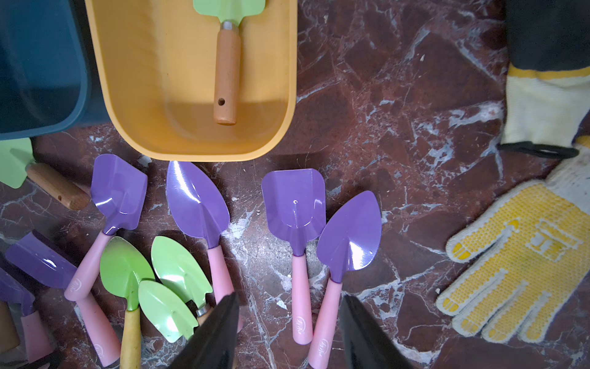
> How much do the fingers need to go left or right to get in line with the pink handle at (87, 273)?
From here, 26.8 cm left.
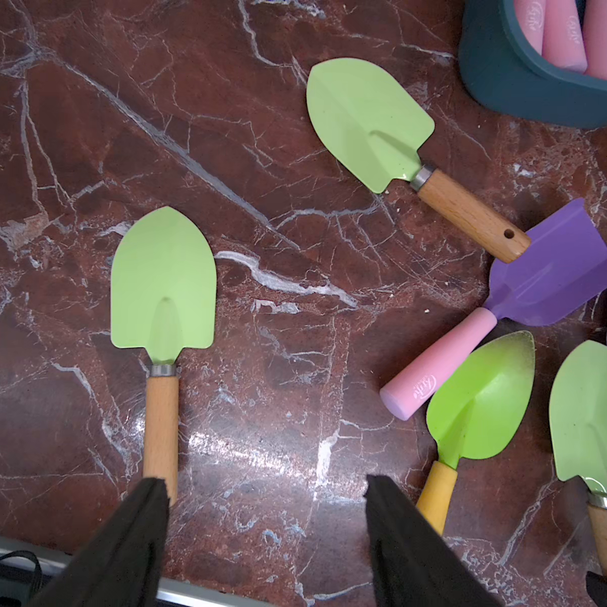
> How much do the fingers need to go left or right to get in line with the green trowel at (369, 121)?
From here, 7.9 cm right.
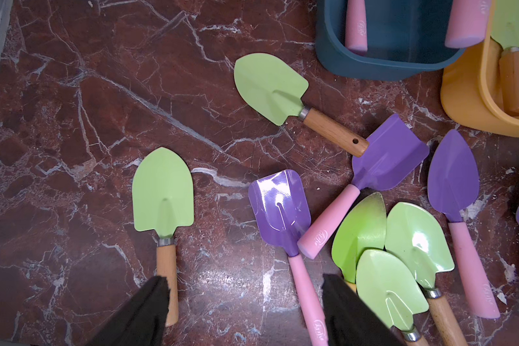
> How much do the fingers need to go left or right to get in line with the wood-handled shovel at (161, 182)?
From here, 10.3 cm left.
